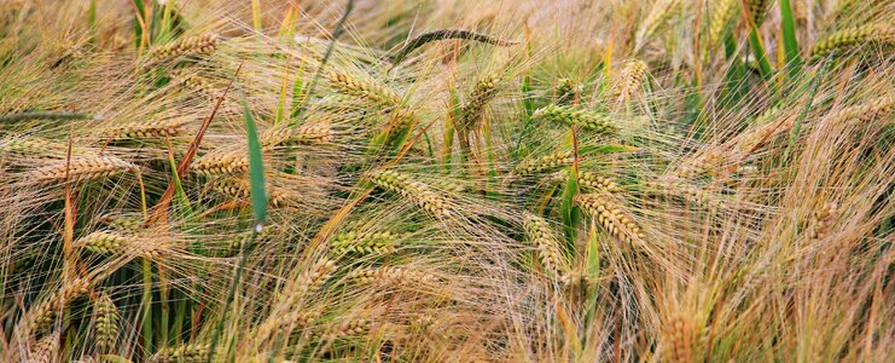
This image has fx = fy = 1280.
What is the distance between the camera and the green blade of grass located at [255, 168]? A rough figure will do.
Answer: Looks like 100cm.
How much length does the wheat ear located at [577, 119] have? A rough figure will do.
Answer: It comes to about 8cm.
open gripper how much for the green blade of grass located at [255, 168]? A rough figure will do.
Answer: 1cm wide.
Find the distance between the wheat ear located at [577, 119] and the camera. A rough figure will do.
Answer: It's roughly 118cm from the lens.
